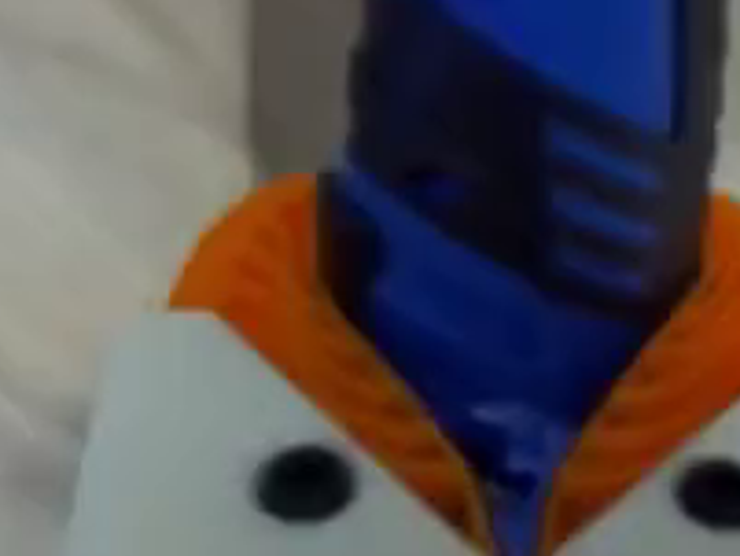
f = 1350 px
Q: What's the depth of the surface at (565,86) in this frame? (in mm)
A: 157 mm
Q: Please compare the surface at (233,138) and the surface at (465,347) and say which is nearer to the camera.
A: the surface at (465,347)
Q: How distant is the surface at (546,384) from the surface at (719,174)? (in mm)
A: 129 mm
